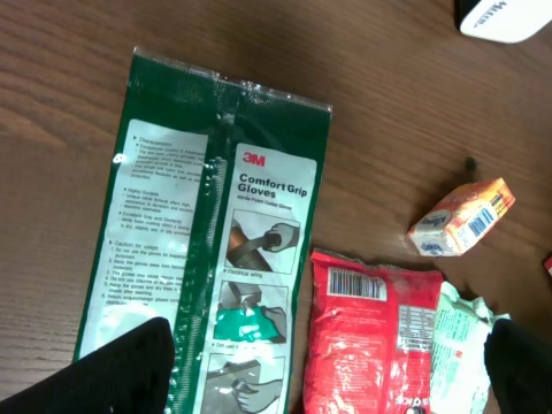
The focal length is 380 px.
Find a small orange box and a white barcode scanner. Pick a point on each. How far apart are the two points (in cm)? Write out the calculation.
Small orange box: pixel (464, 216), depth ≈ 27.7 cm
White barcode scanner: pixel (499, 21), depth ≈ 34.3 cm
Gap in the image plane ≈ 18.9 cm
Depth gap = 34.3 - 27.7 = 6.6 cm
Distance = √(gap in the image plane² + depth gap²) = √(18.9² + 6.6²) = 20.0 cm
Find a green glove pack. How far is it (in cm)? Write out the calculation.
Position in the image: (217, 156)
Edges: (102, 221), (305, 260)
Size in pixels = √((305 - 102)² + (260 - 221)²) = 207 px
Actual size ≈ 13.4 cm
Distance from the camera = focal length × actual size / size in pixels = 380 × 13.4 / 207 = 24.6 cm
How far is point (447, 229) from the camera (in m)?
0.271
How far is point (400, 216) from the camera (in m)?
0.319
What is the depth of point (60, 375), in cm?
6.5
